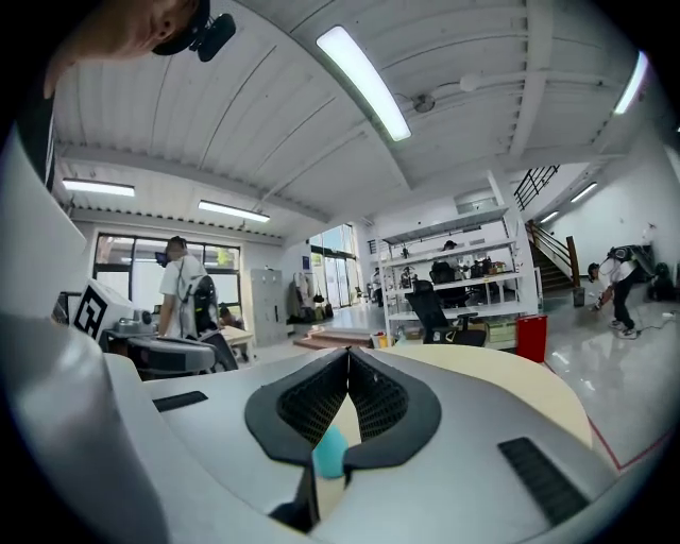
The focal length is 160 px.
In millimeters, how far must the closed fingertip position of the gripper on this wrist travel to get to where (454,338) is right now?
1765

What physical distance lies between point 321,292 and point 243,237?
9.404 ft

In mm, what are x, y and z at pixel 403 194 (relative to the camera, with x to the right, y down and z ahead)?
(1002, -1377, 2662)

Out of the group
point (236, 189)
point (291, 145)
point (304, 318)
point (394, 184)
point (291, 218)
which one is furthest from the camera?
point (304, 318)

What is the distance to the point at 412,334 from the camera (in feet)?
7.625

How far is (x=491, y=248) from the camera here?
1.712 metres

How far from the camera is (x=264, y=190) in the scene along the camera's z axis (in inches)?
91.23

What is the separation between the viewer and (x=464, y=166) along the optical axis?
1.972m

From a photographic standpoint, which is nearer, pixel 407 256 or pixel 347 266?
pixel 407 256

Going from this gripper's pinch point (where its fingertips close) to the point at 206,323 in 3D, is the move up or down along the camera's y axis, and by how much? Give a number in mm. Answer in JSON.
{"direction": "down", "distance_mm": 372}

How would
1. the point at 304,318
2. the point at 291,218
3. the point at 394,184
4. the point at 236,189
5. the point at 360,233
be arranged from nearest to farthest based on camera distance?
the point at 236,189 < the point at 394,184 < the point at 291,218 < the point at 304,318 < the point at 360,233

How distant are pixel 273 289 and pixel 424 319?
3490 mm

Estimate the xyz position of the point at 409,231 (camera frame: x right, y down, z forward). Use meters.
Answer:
(0.870, -0.562, 2.142)

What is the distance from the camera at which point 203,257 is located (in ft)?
9.986

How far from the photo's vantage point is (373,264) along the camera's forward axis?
5724 millimetres

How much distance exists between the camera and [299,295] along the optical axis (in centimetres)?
458.0

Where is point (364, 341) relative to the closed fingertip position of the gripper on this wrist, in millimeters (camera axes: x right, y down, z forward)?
(315, 1219, 2627)

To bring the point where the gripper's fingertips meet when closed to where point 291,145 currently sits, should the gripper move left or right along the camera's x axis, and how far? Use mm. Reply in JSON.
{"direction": "left", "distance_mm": 665}

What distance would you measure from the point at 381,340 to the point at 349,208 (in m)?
2.624

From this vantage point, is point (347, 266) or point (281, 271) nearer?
point (281, 271)

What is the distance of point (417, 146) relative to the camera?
1.734 m

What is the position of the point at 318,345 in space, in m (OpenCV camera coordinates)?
(-0.583, 1.480, 2.962)

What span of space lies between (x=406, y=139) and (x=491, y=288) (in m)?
4.418

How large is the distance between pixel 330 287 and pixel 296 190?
11.272 ft

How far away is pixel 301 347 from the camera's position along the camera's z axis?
3.177m

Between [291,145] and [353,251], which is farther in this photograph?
[353,251]

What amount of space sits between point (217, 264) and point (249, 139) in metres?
3.172
